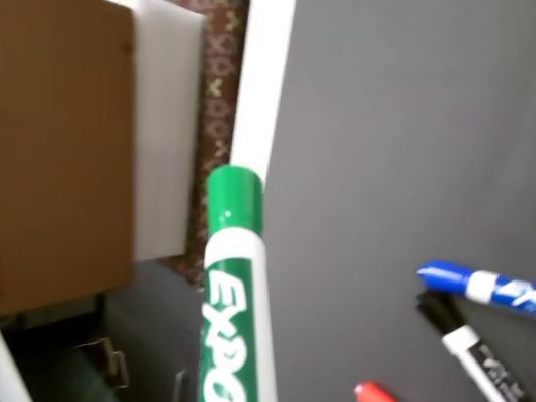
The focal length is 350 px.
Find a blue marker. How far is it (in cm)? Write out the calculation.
Position in the image: (483, 288)
Edge pixels: (494, 302), (501, 275)
Size in pixels = √((501 − 494)² + (302 − 275)²) = 28 px
True size ≈ 1.6 cm
Distance from the camera = focal length × true size ÷ size in pixels = 350 × 1.6 ÷ 28 = 20.0 cm
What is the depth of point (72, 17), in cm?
43.9
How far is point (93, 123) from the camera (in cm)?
50.1
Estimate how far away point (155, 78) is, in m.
0.774
